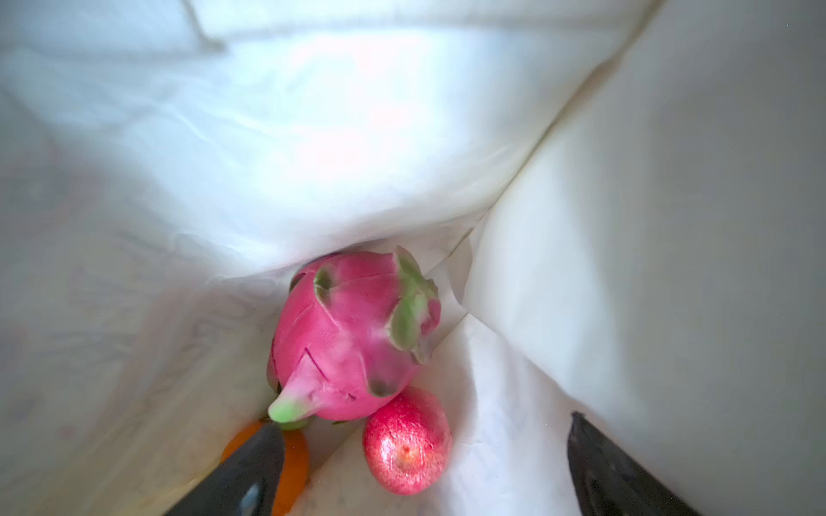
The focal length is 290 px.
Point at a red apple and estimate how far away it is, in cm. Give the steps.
Pixel: (408, 441)
Edge pixels: (371, 472), (445, 415)
Size in pixels = √((445 − 371)² + (472 − 415)²) = 93 px
True size ≈ 5.5 cm
Distance from the camera = focal length × true size ÷ size in pixels = 290 × 5.5 ÷ 93 = 17.2 cm
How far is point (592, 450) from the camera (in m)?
0.078
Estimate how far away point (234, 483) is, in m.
0.070
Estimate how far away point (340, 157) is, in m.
0.078
